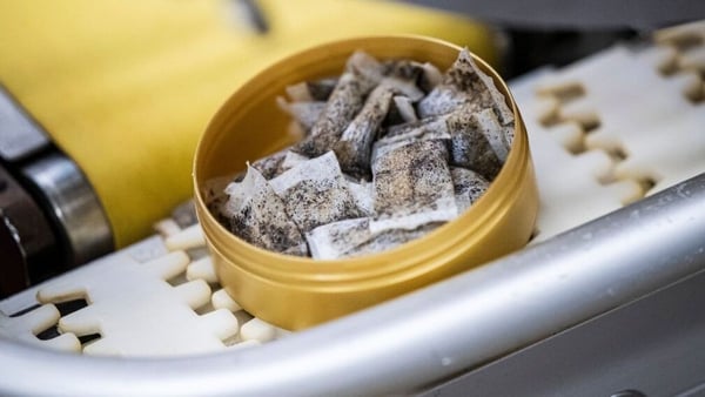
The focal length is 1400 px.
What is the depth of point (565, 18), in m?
0.353
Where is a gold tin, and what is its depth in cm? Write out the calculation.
Location: (366, 274)
Edge pixels: (196, 194), (537, 210)
Size in the image = √((537 - 196)² + (210 - 194)²) = 341 px
True size ≈ 7.0 cm
Distance from the camera = focal length × true size / size in the image = 1400 × 7.0 / 341 = 28.7 cm
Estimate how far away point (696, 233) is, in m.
0.269
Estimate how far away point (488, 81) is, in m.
0.301
